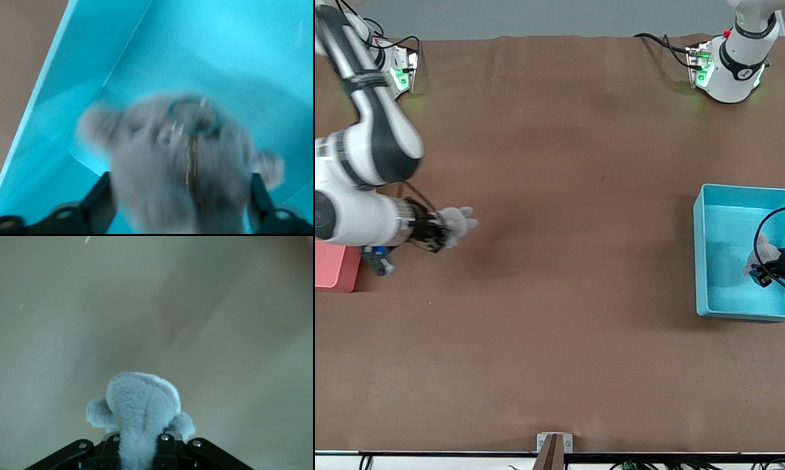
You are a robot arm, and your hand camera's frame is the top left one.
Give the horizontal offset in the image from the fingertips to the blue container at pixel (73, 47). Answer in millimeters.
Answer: 65 mm left
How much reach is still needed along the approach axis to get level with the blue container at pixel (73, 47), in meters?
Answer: about 0.013 m
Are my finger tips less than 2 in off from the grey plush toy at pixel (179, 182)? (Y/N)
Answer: Y
